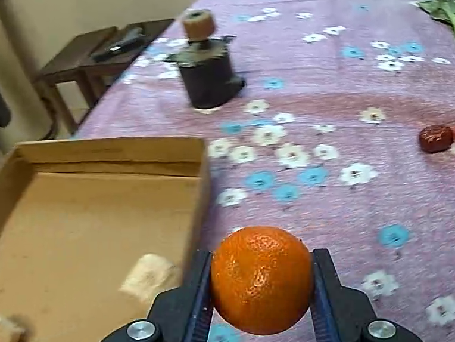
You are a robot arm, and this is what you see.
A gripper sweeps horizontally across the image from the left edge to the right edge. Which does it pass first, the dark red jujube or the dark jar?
the dark jar
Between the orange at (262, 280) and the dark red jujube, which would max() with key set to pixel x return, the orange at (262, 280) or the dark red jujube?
the dark red jujube
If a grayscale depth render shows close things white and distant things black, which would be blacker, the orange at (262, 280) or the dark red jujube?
the dark red jujube
